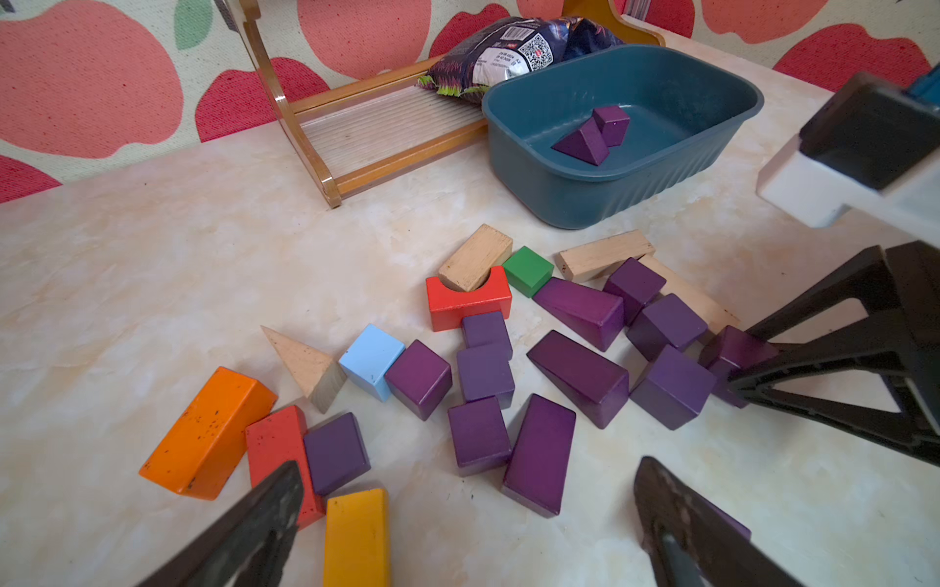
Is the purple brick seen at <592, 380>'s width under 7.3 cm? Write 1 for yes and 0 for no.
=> 1
